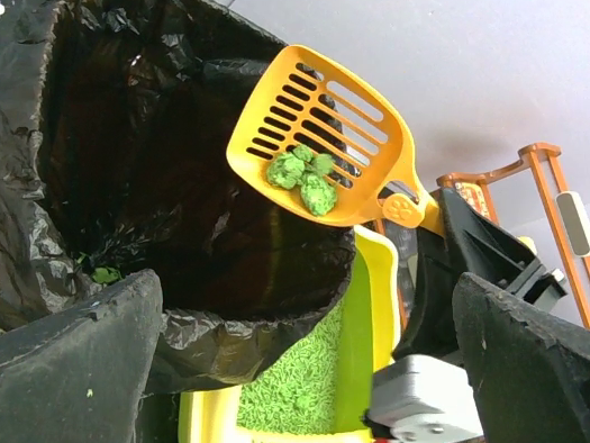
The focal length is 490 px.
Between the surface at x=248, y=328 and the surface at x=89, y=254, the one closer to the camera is the surface at x=248, y=328.
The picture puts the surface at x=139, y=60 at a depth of 411 mm.
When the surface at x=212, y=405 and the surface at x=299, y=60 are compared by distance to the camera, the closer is the surface at x=299, y=60.
